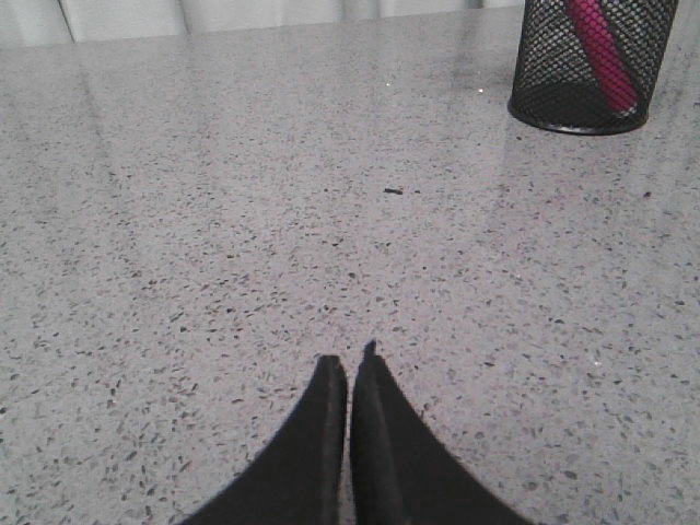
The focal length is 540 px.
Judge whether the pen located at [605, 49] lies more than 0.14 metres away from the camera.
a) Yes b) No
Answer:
a
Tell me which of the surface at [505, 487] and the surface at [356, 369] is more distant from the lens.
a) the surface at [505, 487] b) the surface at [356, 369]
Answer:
a
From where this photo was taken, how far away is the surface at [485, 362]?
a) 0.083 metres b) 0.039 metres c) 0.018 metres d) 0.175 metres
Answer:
d
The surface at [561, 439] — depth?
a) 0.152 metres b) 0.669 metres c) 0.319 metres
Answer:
a
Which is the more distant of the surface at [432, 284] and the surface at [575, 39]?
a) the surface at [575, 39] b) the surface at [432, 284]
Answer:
a
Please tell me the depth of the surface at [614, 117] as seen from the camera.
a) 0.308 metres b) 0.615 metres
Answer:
a
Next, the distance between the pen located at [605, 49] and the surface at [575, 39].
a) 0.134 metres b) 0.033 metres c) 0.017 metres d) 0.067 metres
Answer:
c
